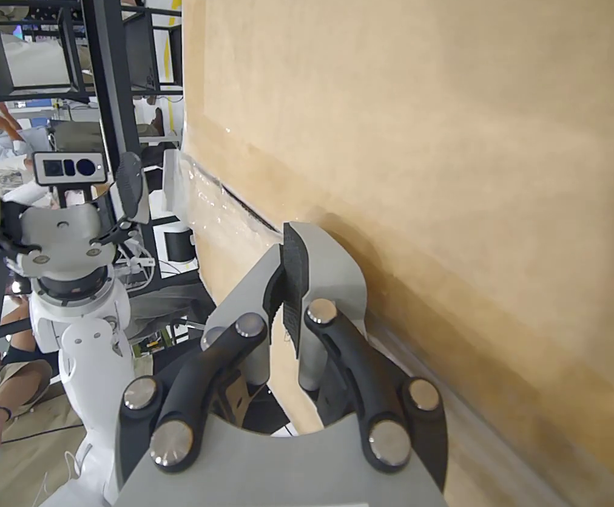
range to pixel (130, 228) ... 252 millimeters
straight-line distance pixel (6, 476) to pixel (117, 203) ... 710 millimeters
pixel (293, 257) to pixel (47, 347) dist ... 380 millimeters
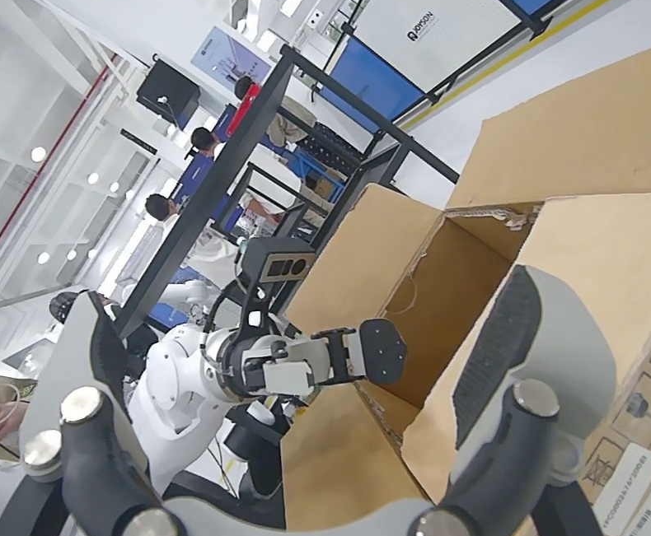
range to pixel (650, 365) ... 198 millimeters
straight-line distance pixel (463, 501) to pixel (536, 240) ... 275 millimeters
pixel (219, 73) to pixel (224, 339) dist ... 3572 millimeters
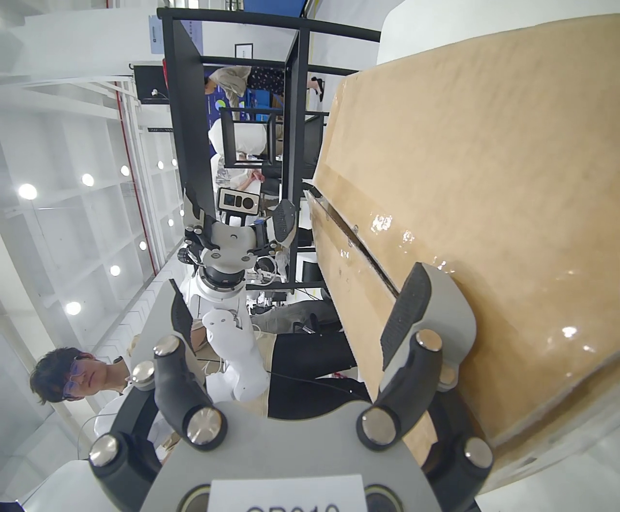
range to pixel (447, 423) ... 70 millimeters
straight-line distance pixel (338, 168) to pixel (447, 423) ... 199 millimeters
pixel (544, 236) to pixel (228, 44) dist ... 3770 millimeters
